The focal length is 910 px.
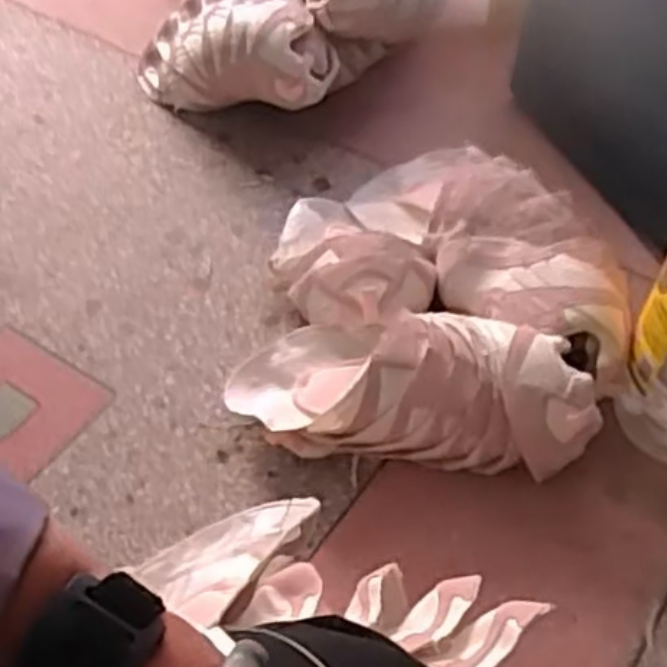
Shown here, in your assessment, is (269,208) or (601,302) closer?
(601,302)

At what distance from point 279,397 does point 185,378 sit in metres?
0.139

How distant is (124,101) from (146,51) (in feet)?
0.270

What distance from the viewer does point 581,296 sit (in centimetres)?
95.2

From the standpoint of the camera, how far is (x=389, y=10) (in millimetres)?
1284

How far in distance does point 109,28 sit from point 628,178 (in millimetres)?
856

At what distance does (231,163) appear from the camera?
50.73 inches

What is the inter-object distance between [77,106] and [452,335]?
0.752 metres

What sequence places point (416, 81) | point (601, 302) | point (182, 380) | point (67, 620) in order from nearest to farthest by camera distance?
1. point (67, 620)
2. point (601, 302)
3. point (182, 380)
4. point (416, 81)

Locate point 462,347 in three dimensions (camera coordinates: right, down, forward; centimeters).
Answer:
(13.1, 1.5, 94.7)

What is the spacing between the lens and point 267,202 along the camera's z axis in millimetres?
1242

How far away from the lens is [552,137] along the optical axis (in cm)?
144.0

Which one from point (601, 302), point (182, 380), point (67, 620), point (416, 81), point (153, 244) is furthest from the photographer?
point (416, 81)

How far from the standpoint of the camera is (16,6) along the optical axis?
1565 mm

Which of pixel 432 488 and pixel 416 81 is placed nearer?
pixel 432 488

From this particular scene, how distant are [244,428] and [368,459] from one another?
141 mm

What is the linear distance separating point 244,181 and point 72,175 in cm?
24.5

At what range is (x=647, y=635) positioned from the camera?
2.881ft

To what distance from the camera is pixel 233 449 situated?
3.226 feet

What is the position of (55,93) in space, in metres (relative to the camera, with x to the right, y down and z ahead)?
(-0.427, -0.368, 1.405)

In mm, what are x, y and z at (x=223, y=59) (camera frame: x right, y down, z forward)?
(-150, -364, 1250)

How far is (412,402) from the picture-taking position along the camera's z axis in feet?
2.972

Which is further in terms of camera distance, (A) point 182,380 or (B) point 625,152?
(B) point 625,152
